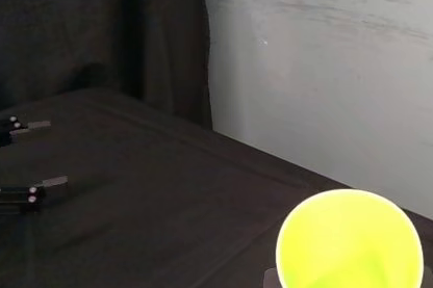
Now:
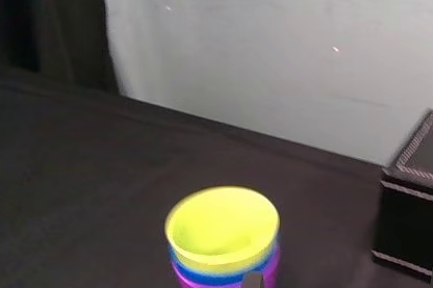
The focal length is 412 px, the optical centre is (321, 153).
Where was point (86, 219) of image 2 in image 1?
[194, 279]
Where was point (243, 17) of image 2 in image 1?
[340, 58]
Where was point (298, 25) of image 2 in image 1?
[397, 71]
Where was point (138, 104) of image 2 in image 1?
[235, 145]
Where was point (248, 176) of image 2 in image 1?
hidden
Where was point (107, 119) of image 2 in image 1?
[209, 160]
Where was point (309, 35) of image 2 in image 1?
[409, 83]
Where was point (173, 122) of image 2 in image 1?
[272, 170]
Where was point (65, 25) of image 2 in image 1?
[169, 55]
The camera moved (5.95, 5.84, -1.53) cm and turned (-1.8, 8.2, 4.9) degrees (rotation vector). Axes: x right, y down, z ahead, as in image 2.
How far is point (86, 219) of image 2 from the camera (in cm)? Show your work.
Match in image 1: (194, 279)
Lens distortion: small
With the camera's turn undone = (194, 279) rotated by (1.8, -8.2, -4.9) degrees = (139, 285)
Shift in y = 285 - 219 = 66 px
Pixels from centre = 285 - 153 = 132 px
Depth = (focal length · move down - pixels from centre · move ahead) / shift = (412 · 5.84 - 132 · (-1.53)) / 66 = (2406.08 - (-201.96)) / 66 = 2608.04 / 66 = 39.5 cm
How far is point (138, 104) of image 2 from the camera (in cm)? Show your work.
Match in image 1: (235, 145)
Lens distortion: small
With the camera's turn undone = (235, 145) rotated by (1.8, -8.2, -4.9) degrees = (170, 142)
Shift in y = 142 - 104 = 38 px
Pixels from centre = 142 - 153 = -11 px
Depth = (focal length · move down - pixels from centre · move ahead) / shift = (412 · 5.84 - (-11) · (-1.53)) / 38 = (2406.08 - 16.83) / 38 = 2389.25 / 38 = 62.9 cm
